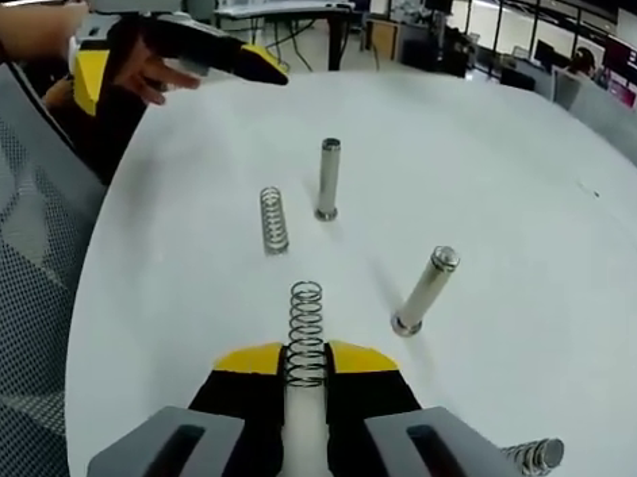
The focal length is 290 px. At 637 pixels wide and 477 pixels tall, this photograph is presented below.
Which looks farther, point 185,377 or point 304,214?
point 304,214

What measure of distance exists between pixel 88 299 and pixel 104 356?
0.157ft

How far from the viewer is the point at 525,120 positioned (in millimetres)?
449

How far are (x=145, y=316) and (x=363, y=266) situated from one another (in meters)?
0.13

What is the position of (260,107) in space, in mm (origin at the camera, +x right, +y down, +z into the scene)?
(-79, -183, 365)

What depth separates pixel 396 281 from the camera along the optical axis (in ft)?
0.55

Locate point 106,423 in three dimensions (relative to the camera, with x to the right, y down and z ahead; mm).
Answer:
(-102, 96, 90)

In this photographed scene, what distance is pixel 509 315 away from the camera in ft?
0.49

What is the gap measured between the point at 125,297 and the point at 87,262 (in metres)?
0.06

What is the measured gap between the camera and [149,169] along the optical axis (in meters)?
0.25

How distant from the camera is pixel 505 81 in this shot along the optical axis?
339.5cm

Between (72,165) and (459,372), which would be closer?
(459,372)

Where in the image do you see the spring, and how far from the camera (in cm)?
(309, 312), 15.1 cm

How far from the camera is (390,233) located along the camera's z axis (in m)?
0.20

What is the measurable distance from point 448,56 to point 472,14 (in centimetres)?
131.5

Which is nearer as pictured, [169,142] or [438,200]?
[438,200]

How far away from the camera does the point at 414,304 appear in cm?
12.9

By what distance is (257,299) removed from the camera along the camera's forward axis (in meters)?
0.15

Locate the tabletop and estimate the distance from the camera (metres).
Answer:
[190, 292], 0.154 metres
